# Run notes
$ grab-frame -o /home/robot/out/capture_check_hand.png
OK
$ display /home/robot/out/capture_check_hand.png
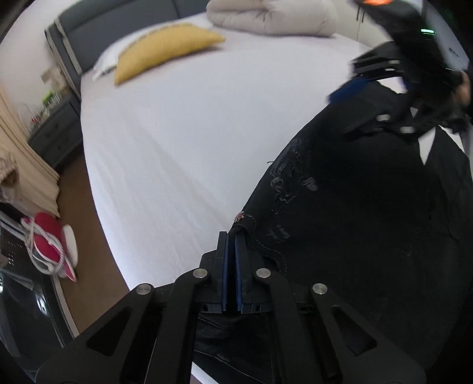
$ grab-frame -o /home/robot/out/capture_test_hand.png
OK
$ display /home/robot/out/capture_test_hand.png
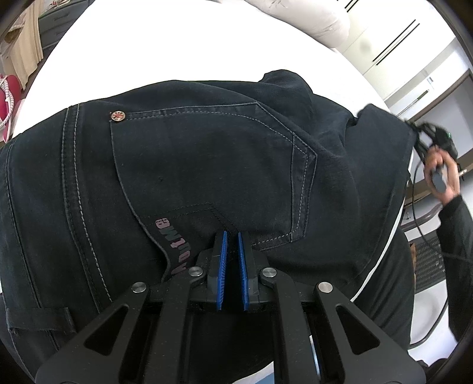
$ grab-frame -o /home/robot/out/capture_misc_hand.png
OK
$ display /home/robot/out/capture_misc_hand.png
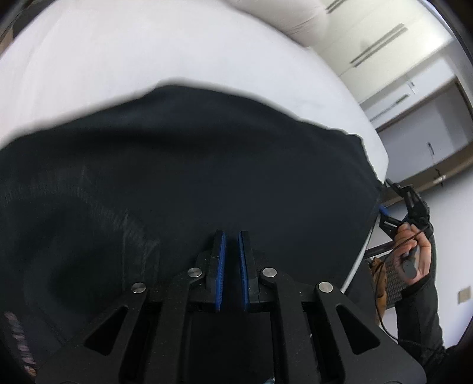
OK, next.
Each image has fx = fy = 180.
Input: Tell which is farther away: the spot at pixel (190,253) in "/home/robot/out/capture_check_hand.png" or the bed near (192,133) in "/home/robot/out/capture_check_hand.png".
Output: the bed near (192,133) in "/home/robot/out/capture_check_hand.png"
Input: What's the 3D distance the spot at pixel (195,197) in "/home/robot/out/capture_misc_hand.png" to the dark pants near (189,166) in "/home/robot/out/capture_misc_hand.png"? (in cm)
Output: 2.4 cm
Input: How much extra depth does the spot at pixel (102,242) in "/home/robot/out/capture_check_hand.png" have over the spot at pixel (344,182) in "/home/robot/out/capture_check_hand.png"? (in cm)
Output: 55.9 cm
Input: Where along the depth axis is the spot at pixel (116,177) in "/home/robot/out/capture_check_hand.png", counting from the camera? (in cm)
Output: 27.1 cm
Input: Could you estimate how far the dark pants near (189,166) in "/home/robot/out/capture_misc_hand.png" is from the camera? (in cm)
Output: 12.9 cm
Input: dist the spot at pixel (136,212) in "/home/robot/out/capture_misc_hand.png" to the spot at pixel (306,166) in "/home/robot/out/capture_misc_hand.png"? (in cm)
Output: 16.1 cm
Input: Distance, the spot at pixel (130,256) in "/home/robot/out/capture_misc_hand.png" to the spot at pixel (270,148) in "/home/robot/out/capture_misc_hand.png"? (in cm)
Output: 14.6 cm
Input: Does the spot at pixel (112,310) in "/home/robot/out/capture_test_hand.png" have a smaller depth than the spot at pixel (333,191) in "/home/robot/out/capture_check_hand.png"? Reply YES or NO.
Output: YES
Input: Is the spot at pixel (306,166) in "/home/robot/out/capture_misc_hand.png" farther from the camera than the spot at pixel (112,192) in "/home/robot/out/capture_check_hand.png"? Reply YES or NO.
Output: NO
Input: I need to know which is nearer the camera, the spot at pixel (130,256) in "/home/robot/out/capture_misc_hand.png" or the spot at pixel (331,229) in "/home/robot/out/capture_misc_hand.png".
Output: the spot at pixel (130,256) in "/home/robot/out/capture_misc_hand.png"
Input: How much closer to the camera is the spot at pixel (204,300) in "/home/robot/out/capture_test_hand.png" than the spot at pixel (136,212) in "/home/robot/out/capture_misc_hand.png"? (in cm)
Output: 4.0 cm
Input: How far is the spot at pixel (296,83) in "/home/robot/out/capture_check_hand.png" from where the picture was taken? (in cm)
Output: 37.5 cm
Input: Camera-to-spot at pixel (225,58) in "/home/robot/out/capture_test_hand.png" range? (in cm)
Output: 27.4 cm
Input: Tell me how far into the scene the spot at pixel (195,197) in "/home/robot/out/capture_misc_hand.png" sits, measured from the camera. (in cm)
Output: 12.6 cm
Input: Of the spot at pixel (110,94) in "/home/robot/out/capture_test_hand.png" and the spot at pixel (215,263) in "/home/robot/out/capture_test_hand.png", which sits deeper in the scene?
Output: the spot at pixel (110,94) in "/home/robot/out/capture_test_hand.png"
